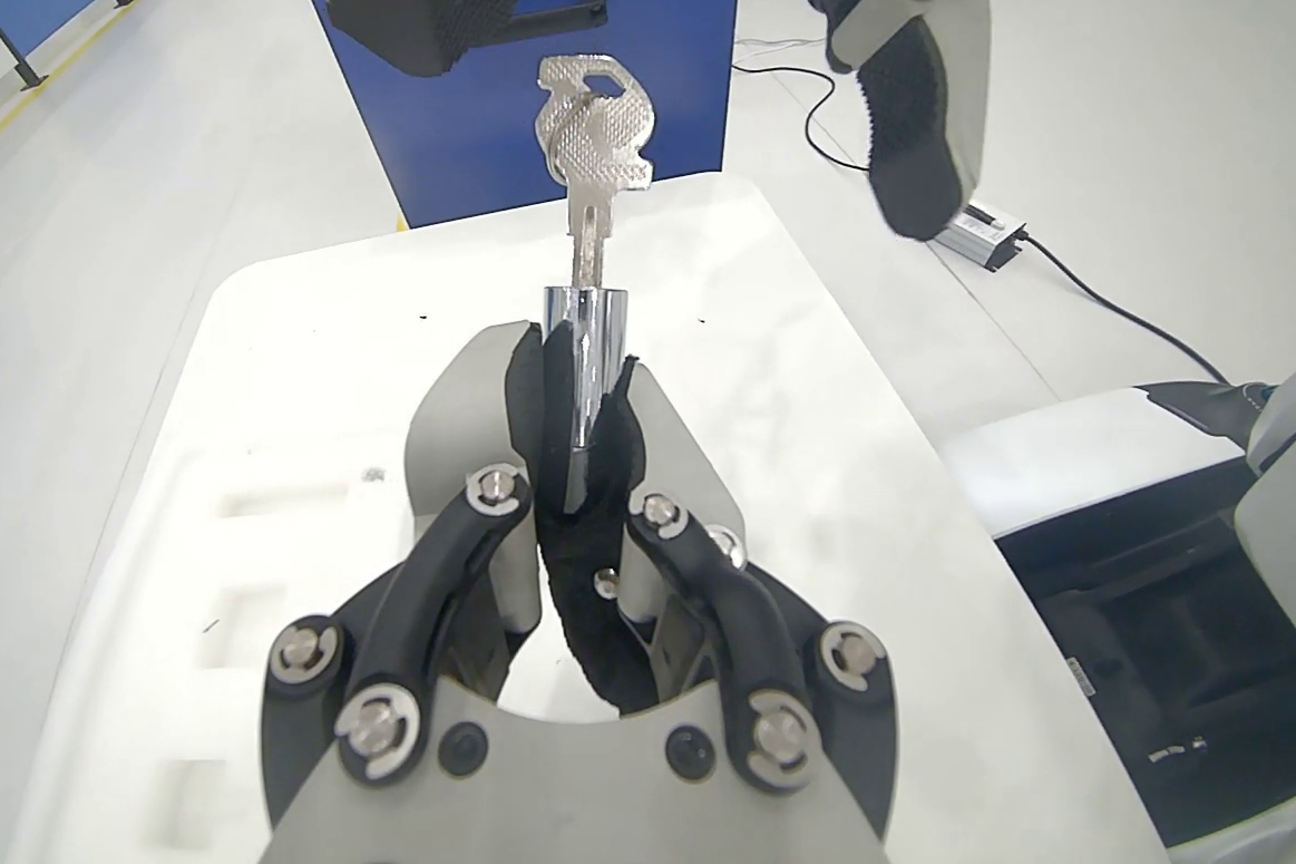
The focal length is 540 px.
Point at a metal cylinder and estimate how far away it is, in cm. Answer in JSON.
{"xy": [593, 314], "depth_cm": 11.4}
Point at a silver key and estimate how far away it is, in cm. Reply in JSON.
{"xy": [593, 138], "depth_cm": 12.4}
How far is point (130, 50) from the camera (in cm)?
306.6
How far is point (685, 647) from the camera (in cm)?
7.9
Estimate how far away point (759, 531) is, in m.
0.344
